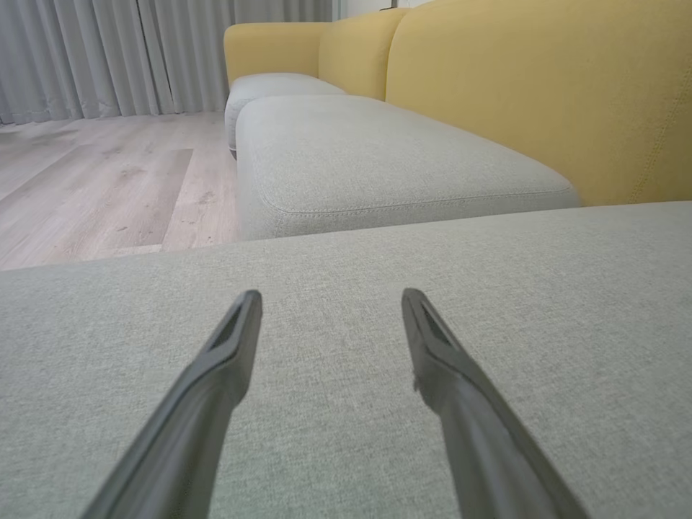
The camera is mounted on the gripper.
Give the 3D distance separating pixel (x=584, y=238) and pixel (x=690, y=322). 12.1 cm.
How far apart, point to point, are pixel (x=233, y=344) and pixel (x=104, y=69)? 376.8 cm.
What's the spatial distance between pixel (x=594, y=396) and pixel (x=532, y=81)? 77.1 cm.
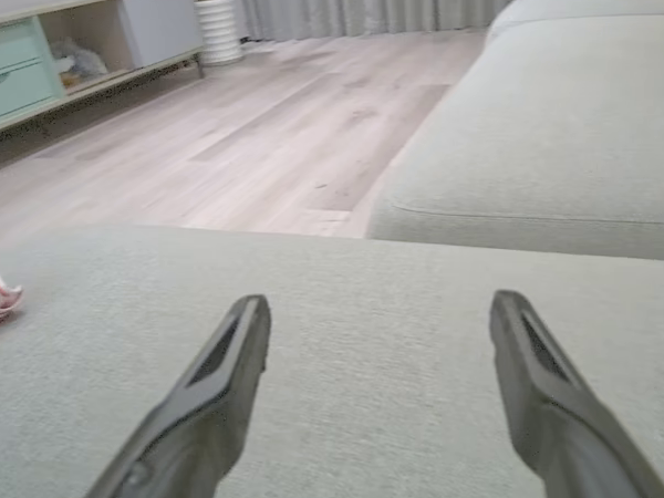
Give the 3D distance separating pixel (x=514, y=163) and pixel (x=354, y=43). 313.9 cm.
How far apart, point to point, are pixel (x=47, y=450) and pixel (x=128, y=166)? 179.5 cm.
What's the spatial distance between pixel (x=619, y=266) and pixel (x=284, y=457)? 27.8 cm.
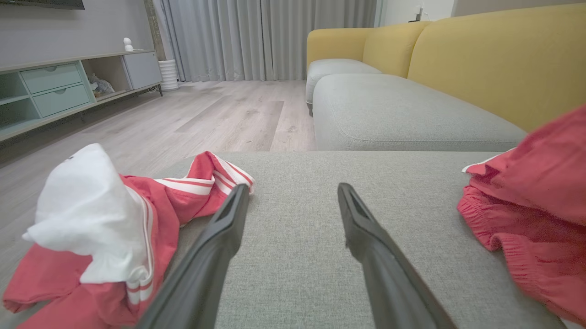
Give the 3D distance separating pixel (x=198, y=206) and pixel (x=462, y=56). 121.9 cm.
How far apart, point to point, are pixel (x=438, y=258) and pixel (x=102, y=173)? 29.2 cm.
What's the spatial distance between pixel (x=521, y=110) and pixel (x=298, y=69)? 320.0 cm.
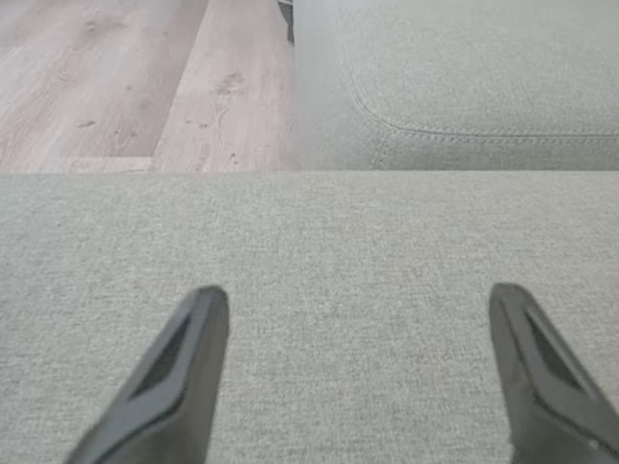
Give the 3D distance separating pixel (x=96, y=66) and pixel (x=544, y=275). 152.0 cm.
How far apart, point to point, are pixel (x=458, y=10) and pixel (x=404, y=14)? 5.8 cm.
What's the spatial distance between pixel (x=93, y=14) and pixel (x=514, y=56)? 167.7 cm.
